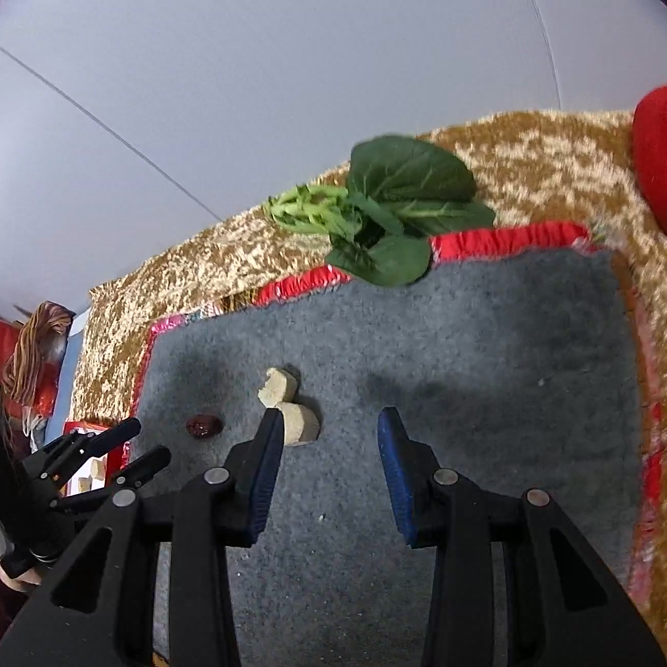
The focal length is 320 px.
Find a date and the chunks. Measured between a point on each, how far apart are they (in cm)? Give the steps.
Date: pixel (202, 426), depth ≈ 21.5 cm
Chunks: pixel (279, 384), depth ≈ 18.8 cm
Gap in the image plane ≈ 7.3 cm
Depth gap = 21.5 - 18.8 = 2.7 cm
Distance = √(gap in the image plane² + depth gap²) = √(7.3² + 2.7²) = 7.8 cm
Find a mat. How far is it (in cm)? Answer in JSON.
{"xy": [511, 359], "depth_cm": 12.9}
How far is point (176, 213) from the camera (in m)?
0.331
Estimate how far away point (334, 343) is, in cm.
18.6
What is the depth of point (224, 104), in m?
0.205
